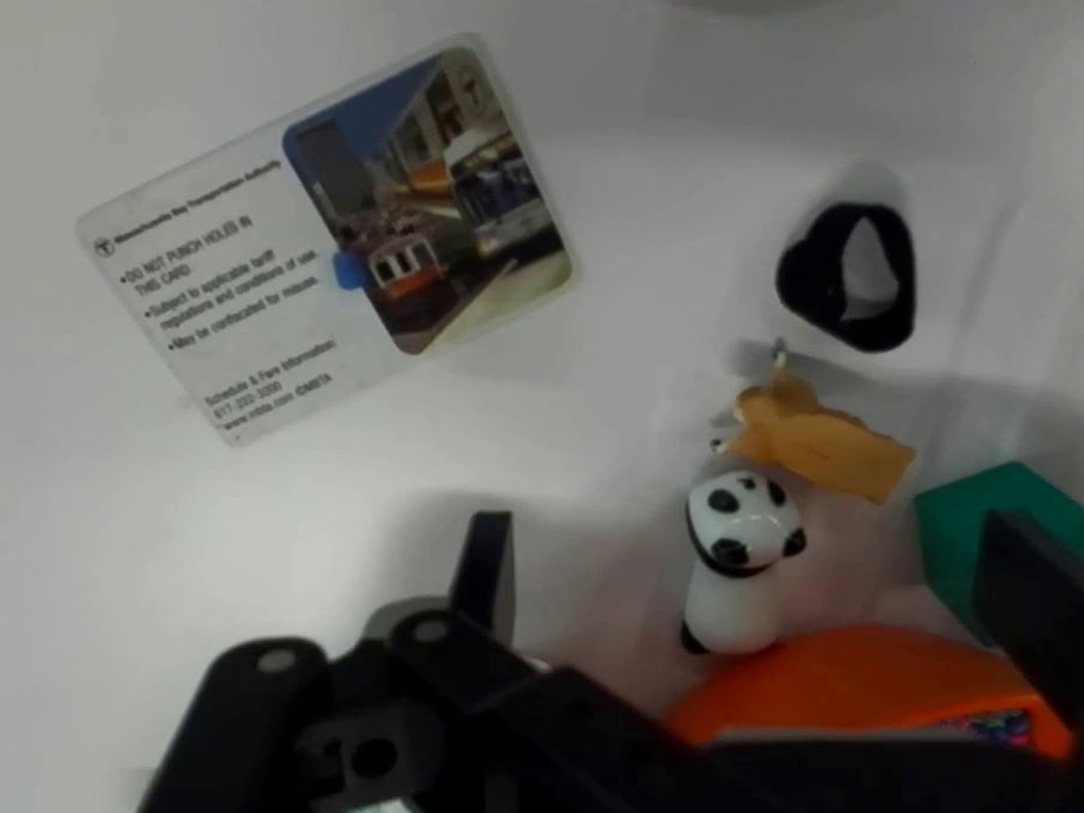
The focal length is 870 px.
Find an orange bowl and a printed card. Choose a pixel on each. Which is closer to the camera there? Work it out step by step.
Orange bowl: at (863, 671), depth ≈ 20.4 cm
Printed card: at (239, 301), depth ≈ 17.6 cm
Depths: 17.6 < 20.4
Answer: printed card
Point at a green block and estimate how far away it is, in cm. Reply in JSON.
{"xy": [957, 528], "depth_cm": 20.6}
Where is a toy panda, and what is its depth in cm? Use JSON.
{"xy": [735, 615], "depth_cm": 21.0}
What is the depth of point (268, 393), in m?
0.18
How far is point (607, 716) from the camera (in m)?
0.09
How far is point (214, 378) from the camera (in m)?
0.18
